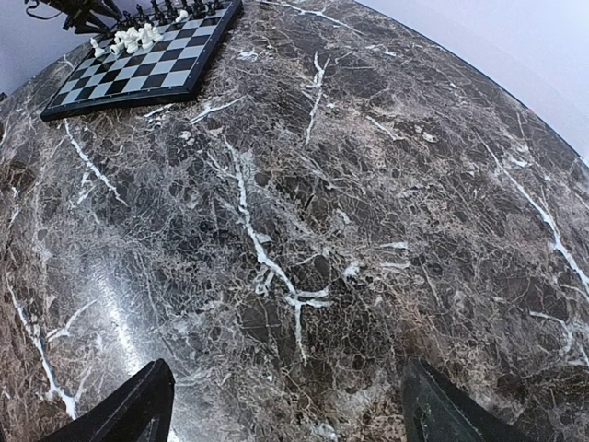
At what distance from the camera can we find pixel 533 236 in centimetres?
22.9

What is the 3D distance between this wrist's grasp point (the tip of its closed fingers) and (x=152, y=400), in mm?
43

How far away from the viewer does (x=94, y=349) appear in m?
0.218

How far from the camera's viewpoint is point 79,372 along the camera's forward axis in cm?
20.9

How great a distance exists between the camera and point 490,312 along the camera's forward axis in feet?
0.672

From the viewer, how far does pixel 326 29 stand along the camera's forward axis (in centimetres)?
40.9

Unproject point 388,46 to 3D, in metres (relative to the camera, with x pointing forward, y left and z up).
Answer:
(0.376, -0.142, 0.243)

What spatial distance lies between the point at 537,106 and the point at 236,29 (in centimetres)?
46.3

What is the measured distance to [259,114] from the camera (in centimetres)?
32.6

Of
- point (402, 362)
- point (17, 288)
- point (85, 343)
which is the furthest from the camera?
point (17, 288)

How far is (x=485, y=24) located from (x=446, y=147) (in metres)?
0.225

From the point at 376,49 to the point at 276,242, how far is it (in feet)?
1.012

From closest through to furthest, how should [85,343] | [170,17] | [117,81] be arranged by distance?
[85,343] < [117,81] < [170,17]

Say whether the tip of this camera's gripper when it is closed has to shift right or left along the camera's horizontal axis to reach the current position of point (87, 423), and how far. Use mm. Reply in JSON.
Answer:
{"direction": "left", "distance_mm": 48}

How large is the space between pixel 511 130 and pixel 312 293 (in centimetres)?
29.4

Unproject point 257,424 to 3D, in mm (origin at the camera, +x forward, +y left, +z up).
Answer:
(187, 20, -139)

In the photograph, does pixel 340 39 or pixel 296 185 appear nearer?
pixel 296 185

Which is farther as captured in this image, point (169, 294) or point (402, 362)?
point (169, 294)

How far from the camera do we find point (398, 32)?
1.296 ft

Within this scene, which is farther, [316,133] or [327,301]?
[316,133]

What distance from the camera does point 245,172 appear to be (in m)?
0.289

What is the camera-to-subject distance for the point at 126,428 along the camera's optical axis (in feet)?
0.207

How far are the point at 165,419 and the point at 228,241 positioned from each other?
0.179 metres

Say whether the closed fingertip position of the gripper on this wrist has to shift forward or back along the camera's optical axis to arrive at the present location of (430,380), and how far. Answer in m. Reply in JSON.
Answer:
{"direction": "back", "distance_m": 0.018}

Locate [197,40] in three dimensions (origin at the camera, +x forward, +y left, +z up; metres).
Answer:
(0.401, 0.131, 0.268)

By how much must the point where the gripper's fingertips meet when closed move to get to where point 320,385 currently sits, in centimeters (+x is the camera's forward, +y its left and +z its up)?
(10.3, -2.3, -6.0)

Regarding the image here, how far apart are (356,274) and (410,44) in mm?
348
